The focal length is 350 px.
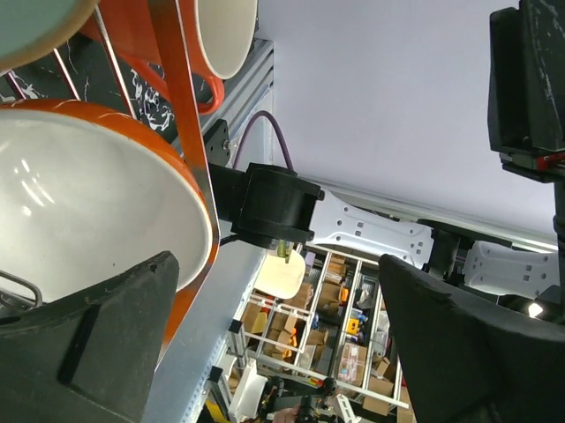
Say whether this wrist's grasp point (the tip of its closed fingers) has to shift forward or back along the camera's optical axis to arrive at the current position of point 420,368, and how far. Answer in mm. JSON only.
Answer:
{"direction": "back", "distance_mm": 43}

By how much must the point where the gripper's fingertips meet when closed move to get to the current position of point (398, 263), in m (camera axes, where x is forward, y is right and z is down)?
(-0.019, 0.045, -0.001)

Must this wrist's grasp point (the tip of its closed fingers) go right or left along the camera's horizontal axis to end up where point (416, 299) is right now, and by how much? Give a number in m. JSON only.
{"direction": "right", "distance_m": 0.044}

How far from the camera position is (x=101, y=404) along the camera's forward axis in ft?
0.28

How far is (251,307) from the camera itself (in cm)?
361.2

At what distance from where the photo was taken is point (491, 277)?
1.349ft

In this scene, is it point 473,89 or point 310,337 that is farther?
point 310,337

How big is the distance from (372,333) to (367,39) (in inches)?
139.58

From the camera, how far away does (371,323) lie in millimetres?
3717

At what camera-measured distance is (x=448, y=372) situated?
8.9cm

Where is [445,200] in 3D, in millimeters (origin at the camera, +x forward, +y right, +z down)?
(715, 337, -30)

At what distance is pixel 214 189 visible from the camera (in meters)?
0.39

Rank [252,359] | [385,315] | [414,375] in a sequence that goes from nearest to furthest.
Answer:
[414,375] → [252,359] → [385,315]

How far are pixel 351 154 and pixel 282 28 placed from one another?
27.2 centimetres

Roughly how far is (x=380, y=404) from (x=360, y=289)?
1181mm

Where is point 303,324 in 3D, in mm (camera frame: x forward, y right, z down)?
(3598, 203, 1153)

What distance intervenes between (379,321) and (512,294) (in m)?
3.58

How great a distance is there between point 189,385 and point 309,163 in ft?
1.64

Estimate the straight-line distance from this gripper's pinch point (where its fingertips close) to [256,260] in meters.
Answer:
0.74

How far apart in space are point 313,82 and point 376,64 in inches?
4.46

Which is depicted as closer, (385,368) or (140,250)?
(140,250)

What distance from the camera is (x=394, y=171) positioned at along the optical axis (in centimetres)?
70.1

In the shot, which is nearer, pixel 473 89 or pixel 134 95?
pixel 134 95

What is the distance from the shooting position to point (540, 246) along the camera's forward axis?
2.272 feet

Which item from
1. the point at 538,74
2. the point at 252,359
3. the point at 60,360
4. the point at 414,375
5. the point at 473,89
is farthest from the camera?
the point at 252,359

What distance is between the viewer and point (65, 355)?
0.229ft

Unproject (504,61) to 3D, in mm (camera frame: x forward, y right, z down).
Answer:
(204, 132, -92)
